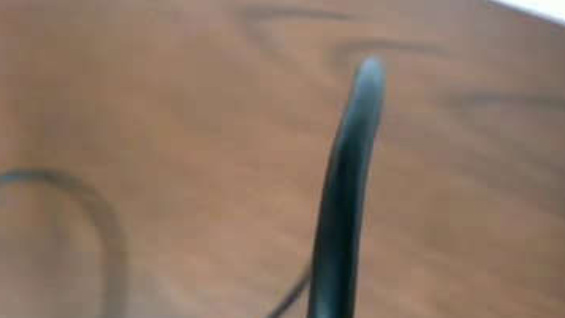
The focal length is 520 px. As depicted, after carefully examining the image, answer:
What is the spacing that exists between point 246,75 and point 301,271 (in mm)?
179

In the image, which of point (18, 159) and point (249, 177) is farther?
point (18, 159)

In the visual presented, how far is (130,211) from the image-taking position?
422 mm

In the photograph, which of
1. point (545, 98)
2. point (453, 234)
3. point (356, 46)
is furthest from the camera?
point (356, 46)

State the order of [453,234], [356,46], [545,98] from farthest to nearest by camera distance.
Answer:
1. [356,46]
2. [545,98]
3. [453,234]

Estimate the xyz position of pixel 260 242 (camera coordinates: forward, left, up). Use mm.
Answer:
(397, 17, -66)

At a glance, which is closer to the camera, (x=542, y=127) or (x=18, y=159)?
(x=542, y=127)

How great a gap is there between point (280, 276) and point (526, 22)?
0.294 m

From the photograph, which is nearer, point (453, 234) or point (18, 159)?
point (453, 234)

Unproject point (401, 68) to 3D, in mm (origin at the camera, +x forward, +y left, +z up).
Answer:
(438, -100, 75)

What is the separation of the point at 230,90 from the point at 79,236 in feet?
0.574

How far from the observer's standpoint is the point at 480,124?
1.343 ft

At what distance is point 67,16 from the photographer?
507 mm

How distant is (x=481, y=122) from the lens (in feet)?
1.345

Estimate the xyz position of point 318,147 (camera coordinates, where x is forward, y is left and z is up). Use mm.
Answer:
(421, -30, 8)

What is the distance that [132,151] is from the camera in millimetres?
443

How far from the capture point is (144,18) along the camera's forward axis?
0.494 metres

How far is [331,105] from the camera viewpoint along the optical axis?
0.434m

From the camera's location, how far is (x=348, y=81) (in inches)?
17.32

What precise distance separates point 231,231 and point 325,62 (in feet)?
0.545

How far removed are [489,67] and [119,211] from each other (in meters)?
0.327

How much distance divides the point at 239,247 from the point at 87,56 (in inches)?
9.32

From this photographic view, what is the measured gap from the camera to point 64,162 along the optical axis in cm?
44.8
